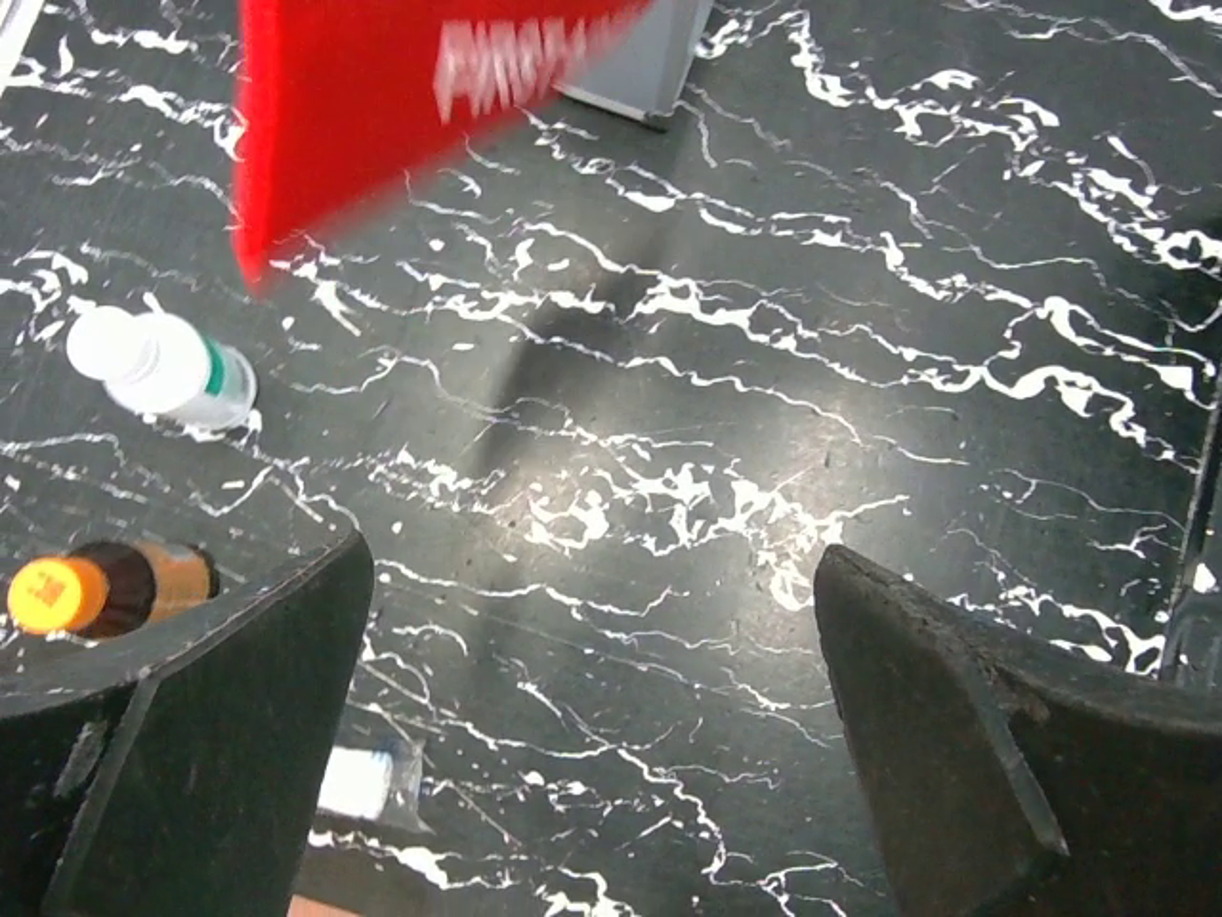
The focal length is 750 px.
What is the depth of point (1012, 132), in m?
0.433
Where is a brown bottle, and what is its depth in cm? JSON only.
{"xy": [104, 591], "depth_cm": 30.1}
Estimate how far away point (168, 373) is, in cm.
32.4
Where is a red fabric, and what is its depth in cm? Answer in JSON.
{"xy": [363, 90], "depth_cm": 13.5}
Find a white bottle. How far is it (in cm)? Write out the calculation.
Pixel: (159, 367)
Opposite edges: (150, 414), (173, 315)
Size in pixels = √((173 - 150)² + (414 - 315)²) = 102 px
Real size ≈ 4.5 cm
Depth = focal length · real size / size in pixels = 750 · 4.5 / 102 = 33.1 cm
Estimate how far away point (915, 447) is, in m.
0.409
